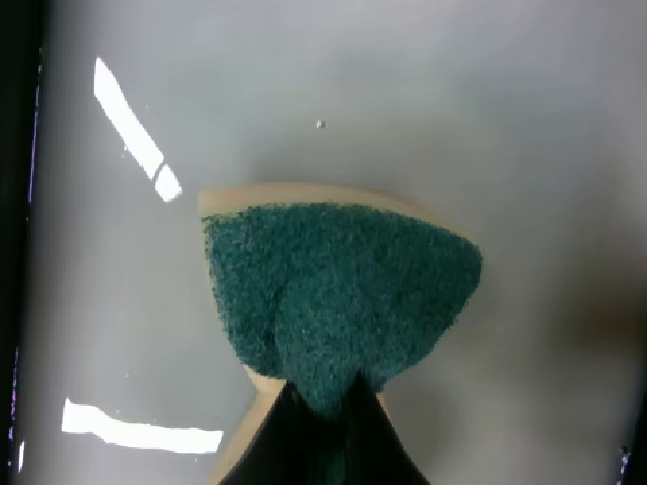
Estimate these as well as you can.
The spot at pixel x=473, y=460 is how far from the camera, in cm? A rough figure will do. 12 cm
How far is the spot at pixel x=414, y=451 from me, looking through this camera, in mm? 123 mm
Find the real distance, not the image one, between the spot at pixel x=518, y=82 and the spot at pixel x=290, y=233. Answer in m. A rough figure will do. 0.07 m
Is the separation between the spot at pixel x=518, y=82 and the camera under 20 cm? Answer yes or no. yes
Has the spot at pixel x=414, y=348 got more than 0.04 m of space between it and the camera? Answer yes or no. yes
